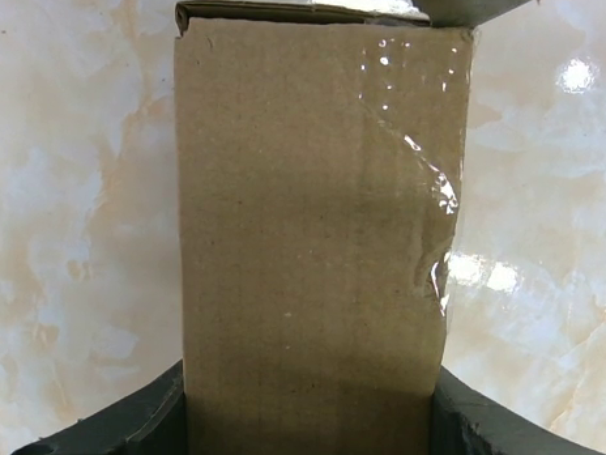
Query: How far is the box located at x=321, y=114 laterally from where the fingertips are?
Result: Right by 2 millimeters.
Query: How far into the scene is the yellow utility knife located at x=449, y=0, counting from the camera?
(1) 39 millimeters
(2) 57 millimeters
(3) 119 millimeters
(4) 83 millimeters
Result: (4) 83 millimeters
Query: Give the lateral move that would center the gripper on the yellow utility knife located at x=449, y=0.
(1) right by 23 millimeters
(2) left by 23 millimeters
Result: (1) right by 23 millimeters
